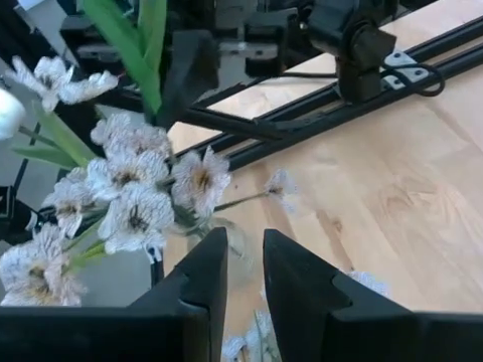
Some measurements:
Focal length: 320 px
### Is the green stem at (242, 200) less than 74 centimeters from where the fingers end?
Yes.

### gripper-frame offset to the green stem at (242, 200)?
2.8 centimeters right / 13.5 centimeters down / 33.4 centimeters forward.

